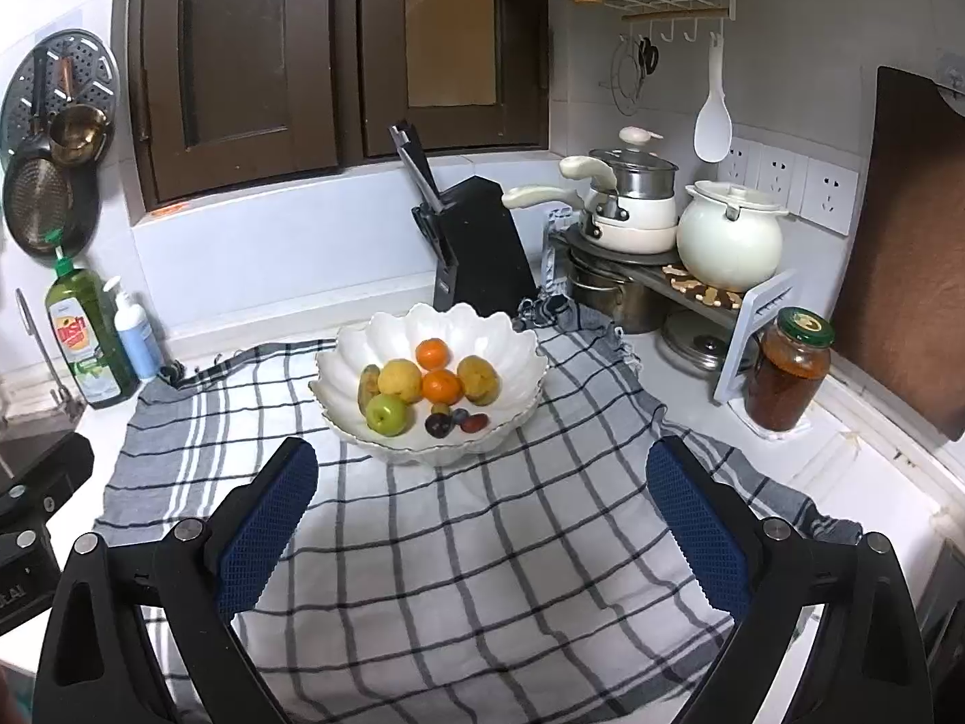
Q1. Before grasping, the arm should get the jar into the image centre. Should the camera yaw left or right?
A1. Right.

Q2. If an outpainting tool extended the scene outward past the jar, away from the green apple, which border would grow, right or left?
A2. Right.

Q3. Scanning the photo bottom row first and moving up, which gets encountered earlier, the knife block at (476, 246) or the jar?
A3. The jar.

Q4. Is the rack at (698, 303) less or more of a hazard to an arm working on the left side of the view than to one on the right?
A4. Less.

